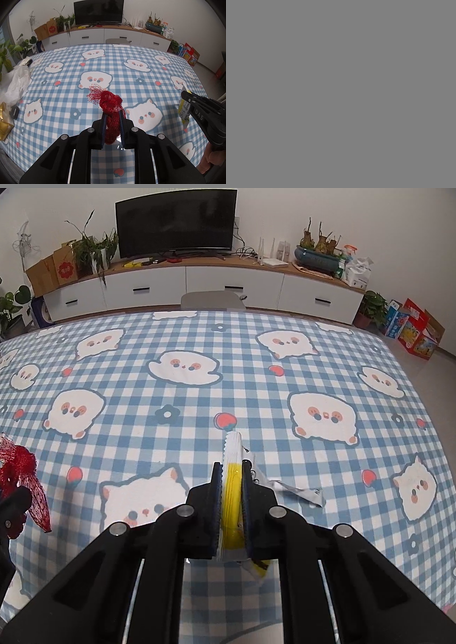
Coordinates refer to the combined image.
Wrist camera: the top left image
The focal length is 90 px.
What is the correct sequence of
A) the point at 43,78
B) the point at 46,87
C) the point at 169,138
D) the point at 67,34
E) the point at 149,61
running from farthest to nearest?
the point at 67,34 → the point at 149,61 → the point at 43,78 → the point at 46,87 → the point at 169,138

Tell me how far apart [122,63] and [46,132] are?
332 mm

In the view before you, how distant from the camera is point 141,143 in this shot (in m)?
0.056

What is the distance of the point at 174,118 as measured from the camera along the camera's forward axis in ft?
0.659

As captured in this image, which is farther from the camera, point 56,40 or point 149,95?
point 56,40

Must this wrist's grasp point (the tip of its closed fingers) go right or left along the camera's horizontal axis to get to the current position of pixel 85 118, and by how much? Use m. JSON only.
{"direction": "left", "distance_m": 0.062}

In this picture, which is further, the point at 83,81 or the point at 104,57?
the point at 104,57

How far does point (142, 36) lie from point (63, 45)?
128.5 centimetres

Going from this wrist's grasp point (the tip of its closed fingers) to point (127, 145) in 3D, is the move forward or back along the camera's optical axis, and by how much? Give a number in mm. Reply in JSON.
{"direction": "back", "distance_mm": 69}

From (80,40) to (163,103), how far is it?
1372mm

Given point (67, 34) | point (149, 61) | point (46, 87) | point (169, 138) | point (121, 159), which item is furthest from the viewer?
point (67, 34)

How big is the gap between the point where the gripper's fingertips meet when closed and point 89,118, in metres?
0.088

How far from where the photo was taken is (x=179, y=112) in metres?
0.176

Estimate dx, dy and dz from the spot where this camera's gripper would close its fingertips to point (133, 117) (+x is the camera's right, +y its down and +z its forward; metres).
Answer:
(0.053, 0.026, 0.072)

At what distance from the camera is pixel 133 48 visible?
0.393m

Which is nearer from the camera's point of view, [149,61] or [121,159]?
[121,159]

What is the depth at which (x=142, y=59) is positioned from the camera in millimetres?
343

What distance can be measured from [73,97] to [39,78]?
19.8 cm

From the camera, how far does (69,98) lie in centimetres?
22.0

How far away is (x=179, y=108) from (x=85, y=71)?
310 mm

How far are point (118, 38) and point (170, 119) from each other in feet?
3.436

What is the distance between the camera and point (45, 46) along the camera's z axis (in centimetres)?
104.1

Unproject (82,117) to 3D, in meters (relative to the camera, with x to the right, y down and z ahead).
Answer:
(-0.072, 0.059, 0.195)

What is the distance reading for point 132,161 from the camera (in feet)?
0.469

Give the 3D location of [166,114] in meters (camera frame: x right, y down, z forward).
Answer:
(0.156, 0.061, 0.209)

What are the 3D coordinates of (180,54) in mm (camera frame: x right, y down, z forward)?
(1518, -864, 1328)

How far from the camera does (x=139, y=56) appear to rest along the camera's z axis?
0.351 metres
